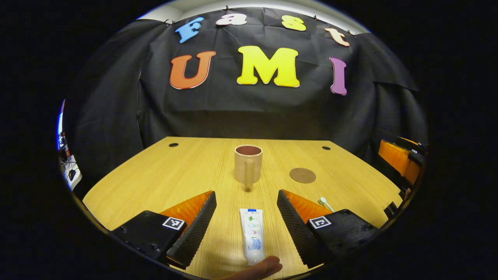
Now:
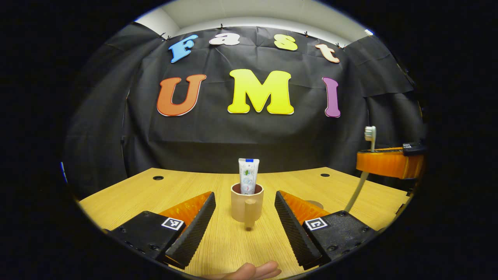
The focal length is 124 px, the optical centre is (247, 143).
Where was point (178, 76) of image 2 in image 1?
[188, 54]
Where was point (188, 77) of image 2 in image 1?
[198, 54]
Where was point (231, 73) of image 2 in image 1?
[239, 49]
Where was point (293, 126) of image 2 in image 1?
[299, 98]
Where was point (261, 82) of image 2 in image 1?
[269, 57]
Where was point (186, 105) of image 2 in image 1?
[197, 78]
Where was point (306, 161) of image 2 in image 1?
[309, 132]
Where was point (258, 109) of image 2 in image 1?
[265, 81]
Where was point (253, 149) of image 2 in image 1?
[260, 116]
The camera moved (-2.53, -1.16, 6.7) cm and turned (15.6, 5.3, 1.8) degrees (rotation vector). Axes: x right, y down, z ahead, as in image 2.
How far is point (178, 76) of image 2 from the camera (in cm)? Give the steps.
In image 1: (188, 54)
Lens distortion: too large to triangulate
Depth ≈ 53.4 cm
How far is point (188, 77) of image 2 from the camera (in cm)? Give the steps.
In image 1: (198, 54)
Lens distortion: too large to triangulate
Depth ≈ 54.1 cm
